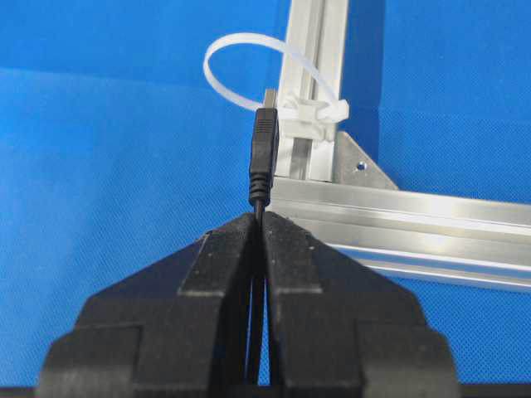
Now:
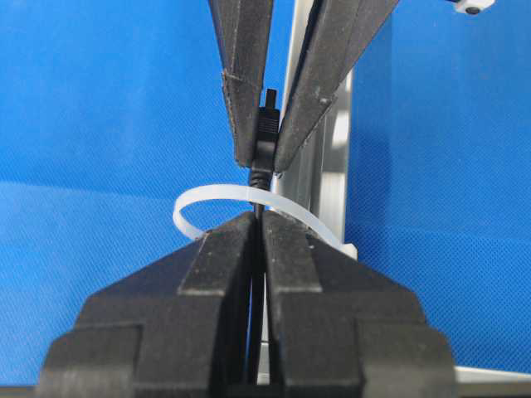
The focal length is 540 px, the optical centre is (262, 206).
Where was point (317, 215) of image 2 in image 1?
[319, 87]
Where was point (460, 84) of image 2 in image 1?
out of view
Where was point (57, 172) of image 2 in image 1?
[105, 67]
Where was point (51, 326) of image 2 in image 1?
[103, 181]
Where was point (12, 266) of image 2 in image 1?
[71, 138]
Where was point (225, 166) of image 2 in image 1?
[244, 63]
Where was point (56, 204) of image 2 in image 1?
[104, 92]
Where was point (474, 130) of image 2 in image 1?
[456, 35]
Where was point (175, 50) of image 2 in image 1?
out of view
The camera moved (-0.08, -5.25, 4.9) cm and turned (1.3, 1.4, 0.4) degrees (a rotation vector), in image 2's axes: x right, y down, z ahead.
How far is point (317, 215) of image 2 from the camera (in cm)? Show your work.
Same point in image 1: (319, 87)
Lens distortion: small
Without the rotation = (319, 87) rotated by (-1.3, -1.4, -0.4) degrees = (305, 100)
Shift in y = 100 - 215 = -115 px
Pixels from centre = 100 - 206 = -106 px
Depth = (focal length · move down - pixels from centre · move ahead) / shift = (540 · (-5.25) - (-106) · 4.9) / (-115) = (-2835 - (-519.4)) / (-115) = -2315.6 / (-115) = 20.1 cm
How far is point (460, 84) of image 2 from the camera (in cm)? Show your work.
Same point in image 1: out of view, so can't triangulate
Estimated depth ≈ 26.5 cm
